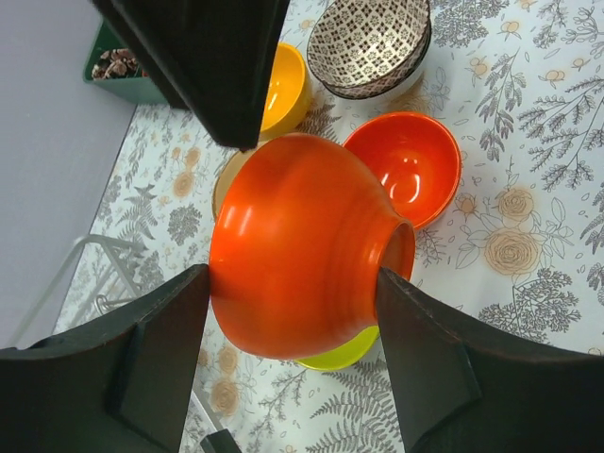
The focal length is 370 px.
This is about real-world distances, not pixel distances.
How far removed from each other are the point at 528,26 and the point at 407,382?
0.381 metres

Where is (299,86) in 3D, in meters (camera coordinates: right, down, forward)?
(0.006, -0.164, 0.423)

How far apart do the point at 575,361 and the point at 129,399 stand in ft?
0.263

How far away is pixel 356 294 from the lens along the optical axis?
0.469 feet

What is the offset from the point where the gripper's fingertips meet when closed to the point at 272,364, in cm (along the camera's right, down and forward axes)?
(-2.2, 12.4, 24.1)

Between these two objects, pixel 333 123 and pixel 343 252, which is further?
pixel 333 123

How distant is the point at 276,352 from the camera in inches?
6.04

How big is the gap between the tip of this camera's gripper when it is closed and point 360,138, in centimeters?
22.5

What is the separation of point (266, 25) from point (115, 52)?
584mm

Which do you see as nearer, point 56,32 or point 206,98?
point 206,98

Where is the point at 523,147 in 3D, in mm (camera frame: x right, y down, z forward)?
(199, -72, 319)

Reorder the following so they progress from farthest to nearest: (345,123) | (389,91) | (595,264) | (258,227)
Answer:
1. (345,123)
2. (389,91)
3. (595,264)
4. (258,227)

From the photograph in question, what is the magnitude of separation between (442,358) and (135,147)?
0.623 metres

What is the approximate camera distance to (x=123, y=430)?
77 millimetres

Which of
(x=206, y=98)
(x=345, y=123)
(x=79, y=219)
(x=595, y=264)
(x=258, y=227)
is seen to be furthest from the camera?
(x=79, y=219)

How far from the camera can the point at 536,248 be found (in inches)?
11.72

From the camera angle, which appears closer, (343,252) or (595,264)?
(343,252)

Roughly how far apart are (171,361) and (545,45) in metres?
0.400

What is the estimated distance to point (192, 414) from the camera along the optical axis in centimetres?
42.8

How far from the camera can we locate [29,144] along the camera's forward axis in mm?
544

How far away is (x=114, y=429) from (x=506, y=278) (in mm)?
311

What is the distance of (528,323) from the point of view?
0.946 feet

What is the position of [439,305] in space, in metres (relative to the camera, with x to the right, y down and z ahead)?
(0.039, 0.020, 0.100)

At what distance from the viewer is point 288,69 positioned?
425mm

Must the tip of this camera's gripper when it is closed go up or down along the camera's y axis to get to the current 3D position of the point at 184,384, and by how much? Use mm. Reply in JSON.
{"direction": "down", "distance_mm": 30}

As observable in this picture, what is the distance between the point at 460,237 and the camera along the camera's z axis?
0.328m

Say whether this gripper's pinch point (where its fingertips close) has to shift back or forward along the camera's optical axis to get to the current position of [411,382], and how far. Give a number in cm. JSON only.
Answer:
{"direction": "back", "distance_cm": 5.1}
